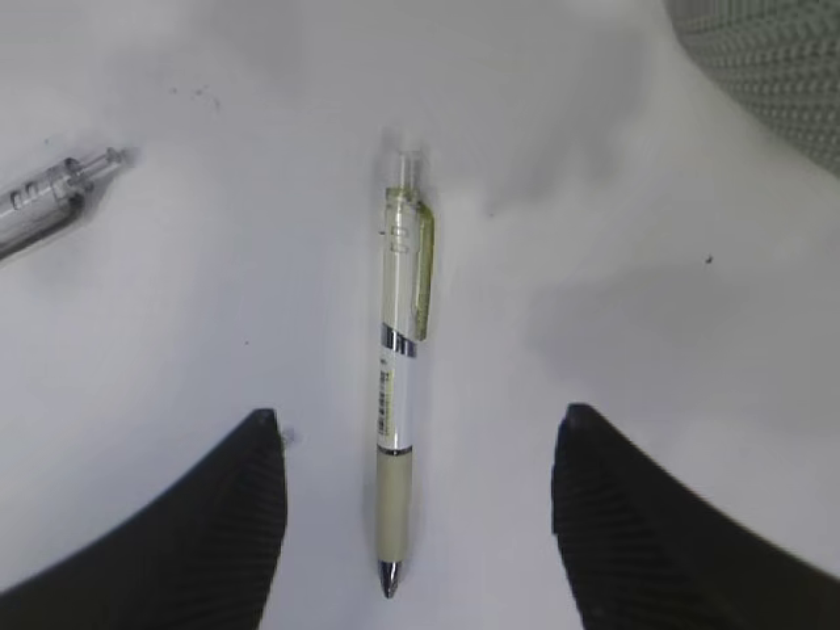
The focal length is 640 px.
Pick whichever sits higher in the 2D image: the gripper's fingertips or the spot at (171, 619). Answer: the gripper's fingertips
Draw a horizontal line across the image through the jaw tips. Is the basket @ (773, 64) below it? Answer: no
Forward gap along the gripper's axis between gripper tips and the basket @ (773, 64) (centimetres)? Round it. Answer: 6 centimetres
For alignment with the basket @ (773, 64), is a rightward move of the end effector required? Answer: yes
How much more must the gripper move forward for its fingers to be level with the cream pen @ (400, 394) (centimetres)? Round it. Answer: 8 centimetres
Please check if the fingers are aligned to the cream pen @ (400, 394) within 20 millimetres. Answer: no
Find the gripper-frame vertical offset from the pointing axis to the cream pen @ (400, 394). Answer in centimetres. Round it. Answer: down: 4 centimetres
